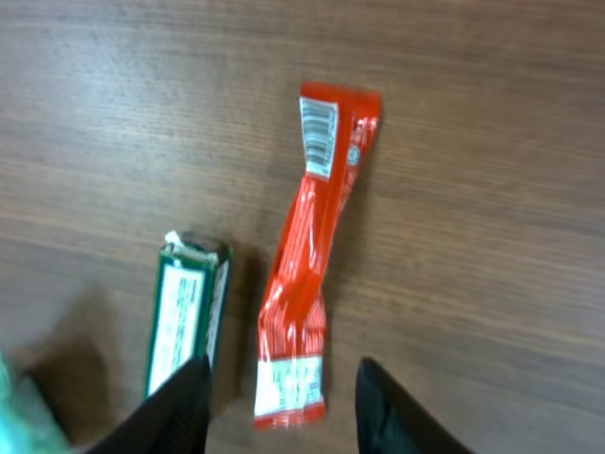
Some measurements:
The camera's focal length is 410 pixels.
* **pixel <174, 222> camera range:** 0.192 m.
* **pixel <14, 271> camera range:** 0.207 m.
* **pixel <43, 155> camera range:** 0.198 m.
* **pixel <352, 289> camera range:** 0.185 m.
